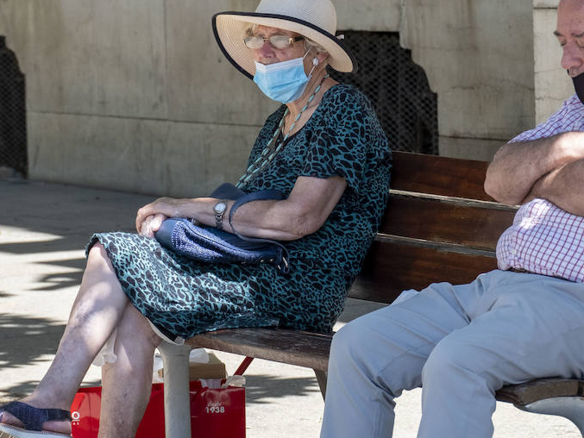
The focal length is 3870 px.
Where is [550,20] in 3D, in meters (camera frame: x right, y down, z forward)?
(1.11, -0.85, 16.52)

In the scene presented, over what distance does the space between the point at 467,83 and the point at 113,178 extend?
5.44 m

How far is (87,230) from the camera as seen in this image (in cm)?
2235

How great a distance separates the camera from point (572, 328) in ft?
28.7

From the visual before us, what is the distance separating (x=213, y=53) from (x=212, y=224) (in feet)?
44.9

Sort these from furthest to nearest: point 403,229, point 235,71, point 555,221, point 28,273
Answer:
1. point 235,71
2. point 28,273
3. point 403,229
4. point 555,221

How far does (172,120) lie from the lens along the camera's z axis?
82.5 feet

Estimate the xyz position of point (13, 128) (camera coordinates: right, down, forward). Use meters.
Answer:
(-2.05, -0.66, 28.50)

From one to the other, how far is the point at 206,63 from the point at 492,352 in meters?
15.9

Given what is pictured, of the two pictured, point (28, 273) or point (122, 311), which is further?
point (28, 273)

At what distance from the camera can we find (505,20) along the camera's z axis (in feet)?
68.1

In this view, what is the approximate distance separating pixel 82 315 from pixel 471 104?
11386mm

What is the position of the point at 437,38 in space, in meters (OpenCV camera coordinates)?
(0.81, -1.01, 21.57)

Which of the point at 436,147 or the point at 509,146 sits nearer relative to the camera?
the point at 509,146

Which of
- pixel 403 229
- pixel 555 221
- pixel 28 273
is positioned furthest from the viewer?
pixel 28 273

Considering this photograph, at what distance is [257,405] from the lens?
13.5 m

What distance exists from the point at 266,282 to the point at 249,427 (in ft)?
7.90

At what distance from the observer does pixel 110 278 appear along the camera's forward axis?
10174 mm

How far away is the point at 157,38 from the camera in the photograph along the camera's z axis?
82.1 feet

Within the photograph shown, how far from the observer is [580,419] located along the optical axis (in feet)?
28.4

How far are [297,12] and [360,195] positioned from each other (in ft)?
1.75

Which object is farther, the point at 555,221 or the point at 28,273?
the point at 28,273

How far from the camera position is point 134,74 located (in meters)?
25.6
